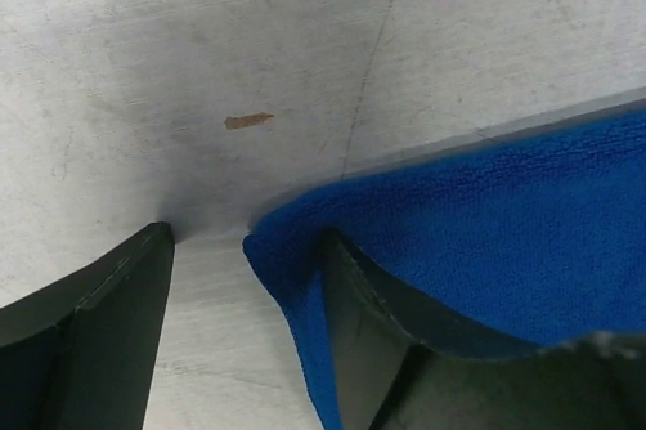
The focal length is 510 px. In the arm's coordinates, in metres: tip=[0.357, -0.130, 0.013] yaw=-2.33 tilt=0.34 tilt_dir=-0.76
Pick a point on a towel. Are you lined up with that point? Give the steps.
Towel: pixel (542, 234)
Spot straight below the gripper: (244, 234)
Error right in the picture ≈ 0.090 m
Error up in the picture ≈ -0.002 m
Picture right, in the arm's axes = (cos(yaw), sin(yaw)) = (cos(-2.33), sin(-2.33)) = (-0.688, -0.725)
Picture up, in the arm's axes = (-sin(yaw), cos(yaw)) = (0.725, -0.688)
Move = error right × picture right + error up × picture up = 0.090 × (-0.688, -0.725) + (-0.002) × (0.725, -0.688) = (-0.063, -0.064) m
New position = tip + move = (0.357, -0.130) + (-0.063, -0.064) = (0.294, -0.194) m
Distance to move = √((-0.063)² + (-0.064)²) = 0.090 m
Lined up (within 0.02 m)? 0.090 ≥ 0.02, so no
